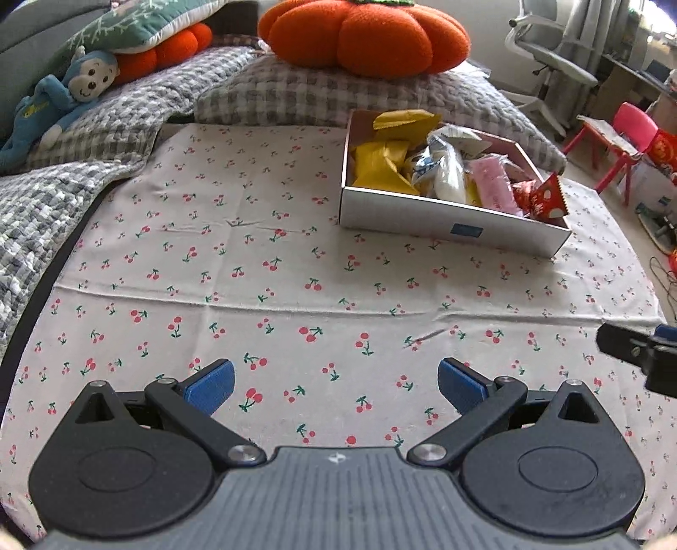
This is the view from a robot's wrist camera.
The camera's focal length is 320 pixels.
Check whether the distance from the camera to the surface at (309, 200) is below 230 mm.
No.
Depth-wise, which is further back, the surface at (550, 303) or the surface at (229, 50)?
The surface at (229, 50).
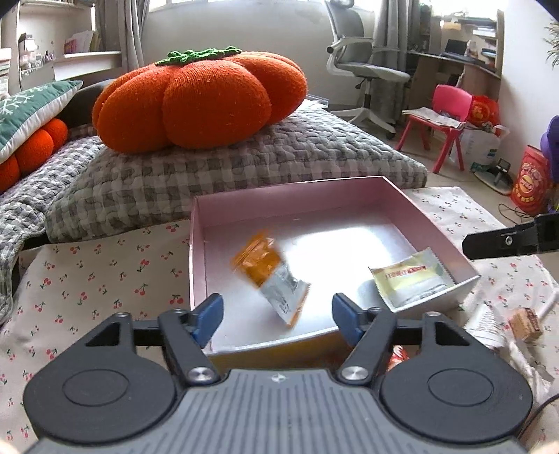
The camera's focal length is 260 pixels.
Check whether the distance from the camera to the surface at (458, 153) is below 540 mm.
No.
Depth-wise, which is further back, the surface at (390, 27) or the surface at (310, 207)?
The surface at (390, 27).
